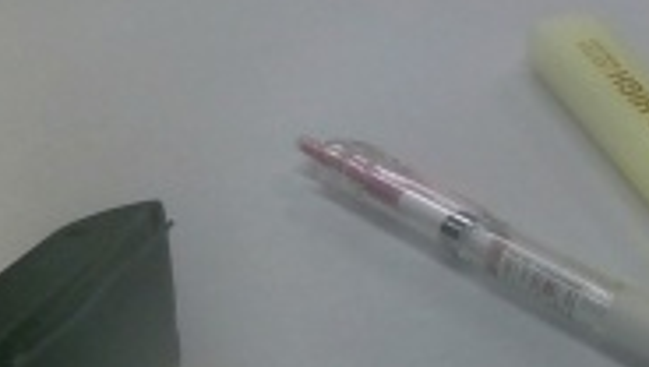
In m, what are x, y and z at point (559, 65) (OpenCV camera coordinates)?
(0.067, -0.034, 0.210)

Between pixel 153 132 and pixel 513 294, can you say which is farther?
pixel 153 132

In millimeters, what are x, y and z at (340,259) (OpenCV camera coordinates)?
(4, 18, 184)

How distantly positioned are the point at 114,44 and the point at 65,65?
0.018 m

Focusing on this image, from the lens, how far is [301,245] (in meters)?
0.189

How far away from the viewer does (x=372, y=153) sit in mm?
198

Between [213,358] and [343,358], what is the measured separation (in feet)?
0.092

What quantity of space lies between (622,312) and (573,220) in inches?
1.42

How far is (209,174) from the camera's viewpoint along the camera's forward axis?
216 mm

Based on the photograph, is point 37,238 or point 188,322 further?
point 37,238

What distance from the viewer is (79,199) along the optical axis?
217 millimetres

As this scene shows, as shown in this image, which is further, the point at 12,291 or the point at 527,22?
the point at 527,22

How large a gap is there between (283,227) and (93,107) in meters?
0.089

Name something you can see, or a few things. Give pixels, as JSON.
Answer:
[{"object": "clear pen", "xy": [590, 294]}]

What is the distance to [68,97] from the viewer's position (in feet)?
0.845

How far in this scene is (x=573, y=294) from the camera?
153 mm

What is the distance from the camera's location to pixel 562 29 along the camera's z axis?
217 millimetres

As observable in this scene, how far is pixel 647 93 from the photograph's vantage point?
0.188 metres
